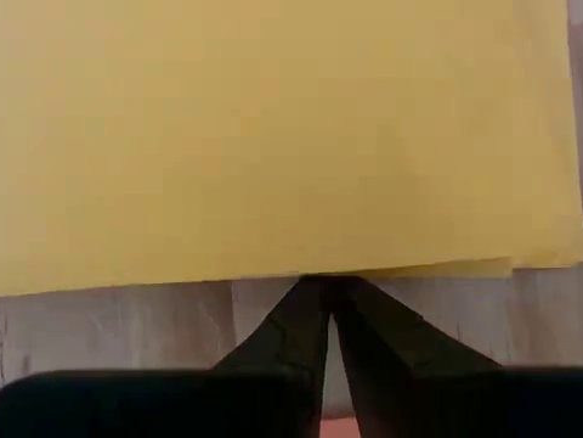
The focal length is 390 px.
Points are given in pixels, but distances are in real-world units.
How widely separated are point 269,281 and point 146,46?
7.1cm

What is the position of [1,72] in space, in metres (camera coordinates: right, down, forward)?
(-0.081, -0.041, 0.110)

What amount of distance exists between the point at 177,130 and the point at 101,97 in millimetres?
24

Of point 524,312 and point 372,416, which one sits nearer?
point 372,416

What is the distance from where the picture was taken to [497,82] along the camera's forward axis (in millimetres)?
97

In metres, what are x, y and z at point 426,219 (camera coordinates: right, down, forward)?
(0.033, 0.000, 0.095)

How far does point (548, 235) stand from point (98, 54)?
0.125 metres

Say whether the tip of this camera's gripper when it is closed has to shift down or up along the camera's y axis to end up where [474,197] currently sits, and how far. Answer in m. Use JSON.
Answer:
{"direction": "up", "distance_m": 0.024}

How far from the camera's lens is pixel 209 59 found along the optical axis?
0.105 m

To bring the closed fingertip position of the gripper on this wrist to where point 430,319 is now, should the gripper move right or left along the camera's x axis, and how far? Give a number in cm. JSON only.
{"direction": "right", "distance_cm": 2.4}

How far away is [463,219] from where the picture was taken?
0.094m

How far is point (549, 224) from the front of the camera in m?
0.093

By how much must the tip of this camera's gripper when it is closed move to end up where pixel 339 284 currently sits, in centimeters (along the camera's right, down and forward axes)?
(0.0, -0.3, -1.3)

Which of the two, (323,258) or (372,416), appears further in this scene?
(323,258)

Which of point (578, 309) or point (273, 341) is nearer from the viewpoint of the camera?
point (273, 341)

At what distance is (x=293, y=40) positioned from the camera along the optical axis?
10.3 centimetres

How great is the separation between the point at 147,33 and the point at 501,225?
0.341 feet

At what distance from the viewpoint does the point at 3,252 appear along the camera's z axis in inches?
4.14

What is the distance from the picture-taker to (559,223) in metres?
0.092

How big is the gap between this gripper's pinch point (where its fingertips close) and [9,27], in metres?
0.116

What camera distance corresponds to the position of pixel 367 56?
100 millimetres

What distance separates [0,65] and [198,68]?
57 mm

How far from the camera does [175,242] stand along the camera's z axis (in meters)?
0.100

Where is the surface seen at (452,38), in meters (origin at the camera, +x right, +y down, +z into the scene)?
(0.041, -0.046, 0.099)

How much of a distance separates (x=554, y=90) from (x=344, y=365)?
0.278ft
